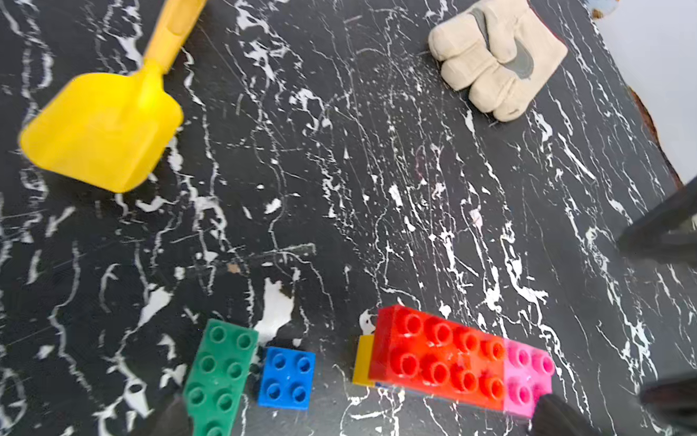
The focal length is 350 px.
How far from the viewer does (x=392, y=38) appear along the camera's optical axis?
0.39m

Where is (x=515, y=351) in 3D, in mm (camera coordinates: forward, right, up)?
(173, 84, -62)

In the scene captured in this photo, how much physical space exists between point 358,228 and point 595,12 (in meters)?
0.68

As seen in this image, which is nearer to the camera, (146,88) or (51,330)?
(51,330)

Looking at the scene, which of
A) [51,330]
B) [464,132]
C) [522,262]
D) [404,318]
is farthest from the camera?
[464,132]

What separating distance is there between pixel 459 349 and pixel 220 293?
0.16 m

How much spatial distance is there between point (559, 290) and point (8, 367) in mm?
434

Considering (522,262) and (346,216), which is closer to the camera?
(346,216)

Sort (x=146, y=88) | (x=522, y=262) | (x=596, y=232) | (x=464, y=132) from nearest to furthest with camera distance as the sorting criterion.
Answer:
1. (x=146, y=88)
2. (x=522, y=262)
3. (x=464, y=132)
4. (x=596, y=232)

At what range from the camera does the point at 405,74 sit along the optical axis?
375 mm

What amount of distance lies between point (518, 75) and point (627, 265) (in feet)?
0.85

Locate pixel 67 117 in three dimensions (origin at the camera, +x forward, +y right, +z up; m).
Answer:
(0.226, -0.174, 0.059)

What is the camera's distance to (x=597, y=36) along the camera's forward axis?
23.00 inches

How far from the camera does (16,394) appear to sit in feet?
0.63

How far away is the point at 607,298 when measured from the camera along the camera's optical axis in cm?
38.7

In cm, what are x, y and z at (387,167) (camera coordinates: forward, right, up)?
(32.7, 3.7, 4.4)

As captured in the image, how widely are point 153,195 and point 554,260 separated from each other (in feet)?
1.25

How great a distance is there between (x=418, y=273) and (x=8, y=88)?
312mm

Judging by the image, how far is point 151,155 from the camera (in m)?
0.23

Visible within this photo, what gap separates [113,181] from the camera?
222 millimetres

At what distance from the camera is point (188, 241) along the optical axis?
0.805ft

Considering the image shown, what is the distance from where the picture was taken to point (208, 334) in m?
0.21

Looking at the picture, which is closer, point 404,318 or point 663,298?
point 404,318
